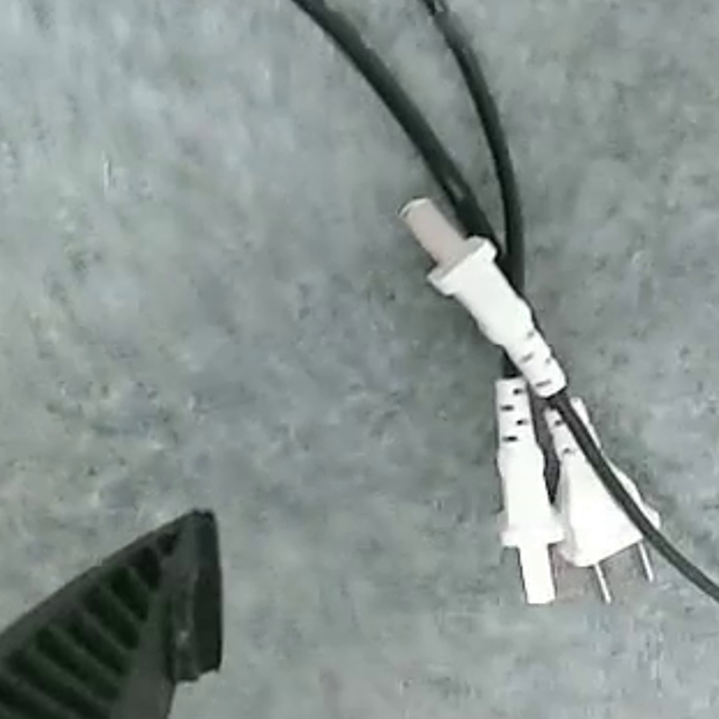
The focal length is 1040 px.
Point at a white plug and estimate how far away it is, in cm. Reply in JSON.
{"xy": [530, 525], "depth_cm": 24.1}
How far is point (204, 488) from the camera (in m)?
0.243
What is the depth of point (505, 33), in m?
0.244
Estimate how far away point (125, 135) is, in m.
0.228
